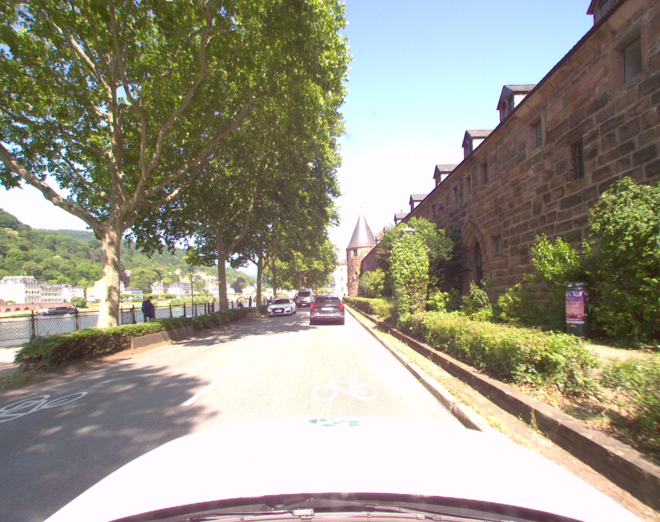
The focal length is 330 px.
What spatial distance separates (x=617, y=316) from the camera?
7.13 meters

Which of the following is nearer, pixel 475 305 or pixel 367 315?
pixel 475 305

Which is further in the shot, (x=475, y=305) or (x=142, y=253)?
(x=142, y=253)

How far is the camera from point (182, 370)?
6.94 m

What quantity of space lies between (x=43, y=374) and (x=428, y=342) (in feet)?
27.8

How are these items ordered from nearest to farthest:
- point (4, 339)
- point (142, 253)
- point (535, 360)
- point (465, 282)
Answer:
point (535, 360) < point (4, 339) < point (465, 282) < point (142, 253)

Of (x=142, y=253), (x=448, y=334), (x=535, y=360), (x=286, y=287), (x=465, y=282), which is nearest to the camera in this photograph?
(x=535, y=360)

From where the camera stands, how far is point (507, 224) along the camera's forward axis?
15.6 metres

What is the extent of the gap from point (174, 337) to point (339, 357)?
27.2 ft

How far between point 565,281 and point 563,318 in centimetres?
125

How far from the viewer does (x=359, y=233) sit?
75867 millimetres

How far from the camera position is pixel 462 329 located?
5.76 metres

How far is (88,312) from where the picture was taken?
15911 mm

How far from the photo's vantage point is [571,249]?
10.1 metres

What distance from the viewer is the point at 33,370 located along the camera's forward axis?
273 inches

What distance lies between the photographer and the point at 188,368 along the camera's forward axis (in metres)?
7.05

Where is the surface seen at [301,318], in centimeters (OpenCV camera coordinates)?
(-190, 381, 2173)

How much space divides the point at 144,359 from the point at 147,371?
1901 mm

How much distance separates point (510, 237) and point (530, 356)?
1299cm

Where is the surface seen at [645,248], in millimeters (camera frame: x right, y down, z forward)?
(6040, -216, 6353)

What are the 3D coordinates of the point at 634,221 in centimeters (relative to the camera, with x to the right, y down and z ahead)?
(610, -75, 669)

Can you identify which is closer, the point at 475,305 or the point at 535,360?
the point at 535,360

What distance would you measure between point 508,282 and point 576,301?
7453 millimetres
